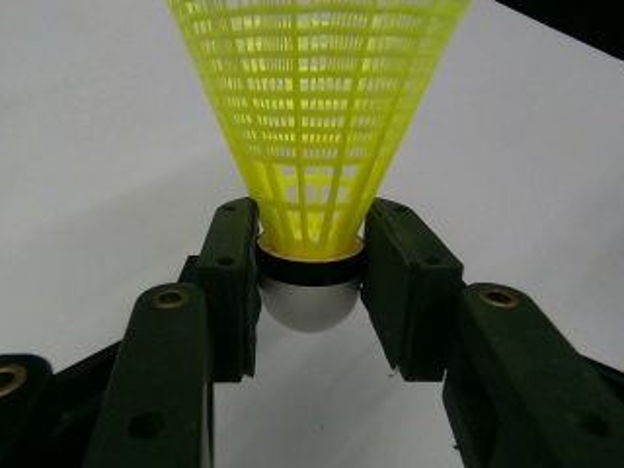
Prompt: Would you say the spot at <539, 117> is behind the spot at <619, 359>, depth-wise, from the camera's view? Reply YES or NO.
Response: YES

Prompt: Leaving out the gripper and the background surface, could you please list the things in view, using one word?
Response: Shuttlecock

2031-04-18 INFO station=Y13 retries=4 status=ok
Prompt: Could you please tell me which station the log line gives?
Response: The log line gives the station as Y13.

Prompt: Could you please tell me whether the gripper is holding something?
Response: Yes, the gripper is holding something between its jaws.

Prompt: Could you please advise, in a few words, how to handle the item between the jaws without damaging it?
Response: Grip the firm base gently.

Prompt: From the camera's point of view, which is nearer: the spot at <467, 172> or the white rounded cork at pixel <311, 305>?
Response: white rounded cork at pixel <311, 305>

